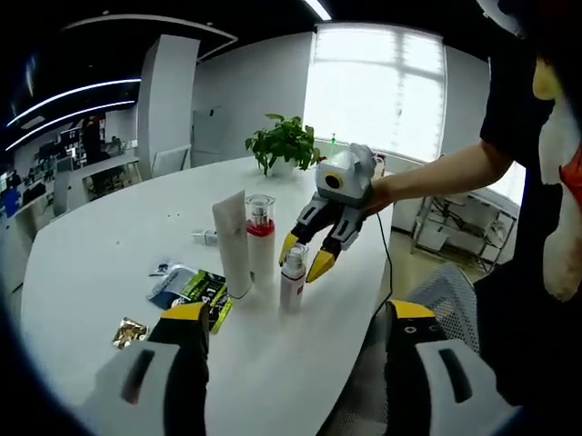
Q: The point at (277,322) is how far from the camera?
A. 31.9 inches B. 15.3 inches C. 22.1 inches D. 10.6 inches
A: D.
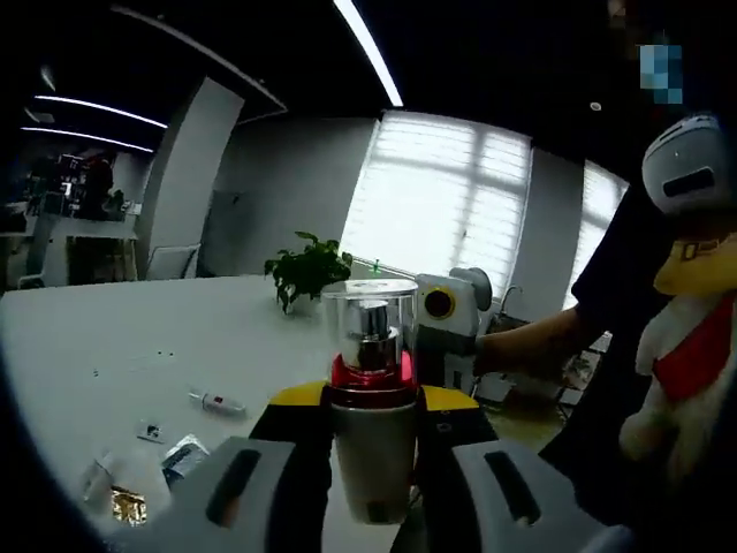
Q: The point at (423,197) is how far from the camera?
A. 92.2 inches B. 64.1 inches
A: A.
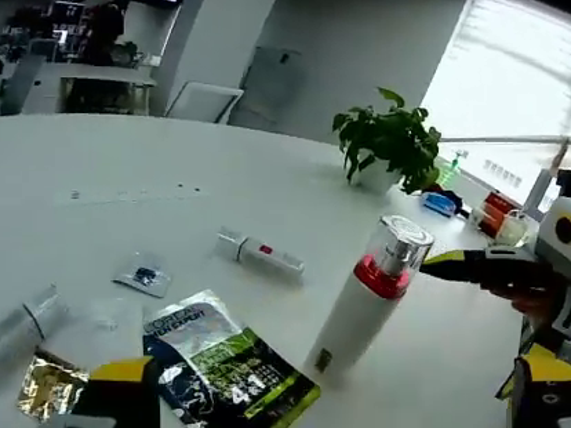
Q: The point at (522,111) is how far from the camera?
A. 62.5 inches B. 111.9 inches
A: A.
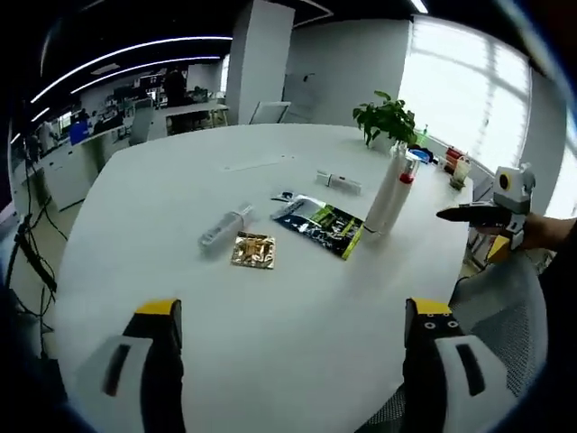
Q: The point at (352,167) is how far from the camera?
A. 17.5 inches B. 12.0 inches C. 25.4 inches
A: C.
